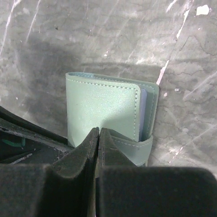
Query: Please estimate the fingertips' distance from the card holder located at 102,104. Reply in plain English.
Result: The Euclidean distance from the gripper fingertips to the card holder located at 102,104 is 0.021 m.
